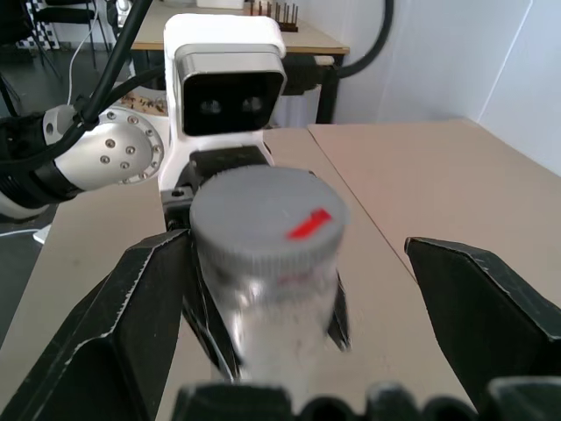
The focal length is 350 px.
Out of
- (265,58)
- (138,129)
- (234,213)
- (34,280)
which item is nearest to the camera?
(234,213)

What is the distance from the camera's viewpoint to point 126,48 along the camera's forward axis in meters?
0.14

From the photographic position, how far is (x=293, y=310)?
3.94 inches

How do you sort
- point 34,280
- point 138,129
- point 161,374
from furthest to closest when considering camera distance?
point 34,280
point 138,129
point 161,374

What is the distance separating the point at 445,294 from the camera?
8.4 cm

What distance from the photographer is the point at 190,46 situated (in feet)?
0.40

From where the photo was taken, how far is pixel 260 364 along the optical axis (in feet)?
0.36

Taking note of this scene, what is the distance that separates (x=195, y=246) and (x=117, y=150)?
0.16 meters

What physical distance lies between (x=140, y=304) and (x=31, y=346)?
0.29 meters

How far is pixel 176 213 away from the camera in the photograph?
0.14m

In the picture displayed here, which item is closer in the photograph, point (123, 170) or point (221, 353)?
point (221, 353)

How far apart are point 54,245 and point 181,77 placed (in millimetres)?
325

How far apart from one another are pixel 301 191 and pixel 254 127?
0.206 ft

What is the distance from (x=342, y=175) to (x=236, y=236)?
463 millimetres

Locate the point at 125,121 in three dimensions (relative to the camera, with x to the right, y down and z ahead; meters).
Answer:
(-0.099, -0.059, 0.226)

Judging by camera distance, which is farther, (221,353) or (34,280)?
(34,280)

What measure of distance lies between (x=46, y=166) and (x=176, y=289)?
0.642ft

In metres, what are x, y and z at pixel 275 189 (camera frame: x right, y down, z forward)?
(0.000, -0.007, 0.112)

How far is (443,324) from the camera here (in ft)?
0.28

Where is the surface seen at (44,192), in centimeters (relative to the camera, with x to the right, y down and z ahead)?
(-16.0, -1.2, 23.6)

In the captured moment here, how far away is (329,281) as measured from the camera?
0.337 feet

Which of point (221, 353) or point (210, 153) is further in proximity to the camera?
point (210, 153)

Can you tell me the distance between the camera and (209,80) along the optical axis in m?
0.12
